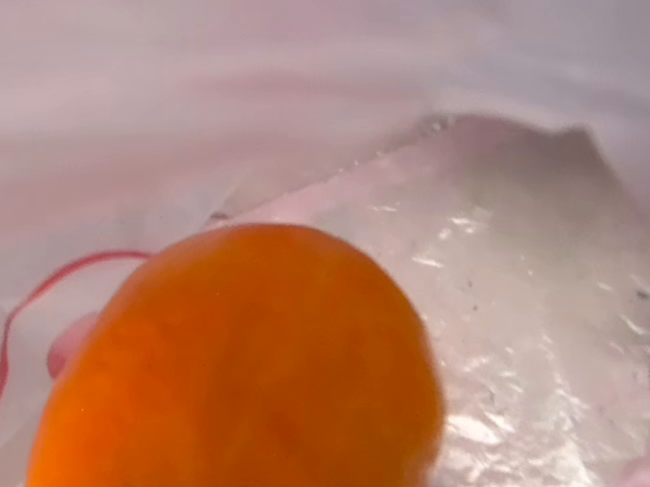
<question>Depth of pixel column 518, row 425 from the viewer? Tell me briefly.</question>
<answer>It's 20.8 cm away.</answer>
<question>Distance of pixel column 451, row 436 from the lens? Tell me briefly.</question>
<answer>Depth: 21.5 cm.</answer>
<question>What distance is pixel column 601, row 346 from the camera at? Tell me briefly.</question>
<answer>I'd estimate 19.8 cm.</answer>
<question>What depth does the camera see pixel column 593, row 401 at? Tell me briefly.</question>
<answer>The camera is 20.0 cm from pixel column 593, row 401.</answer>
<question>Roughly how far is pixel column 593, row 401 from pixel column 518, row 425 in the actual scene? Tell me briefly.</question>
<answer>My estimate is 2.0 cm.</answer>
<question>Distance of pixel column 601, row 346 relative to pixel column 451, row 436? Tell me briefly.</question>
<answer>4.8 cm or so.</answer>
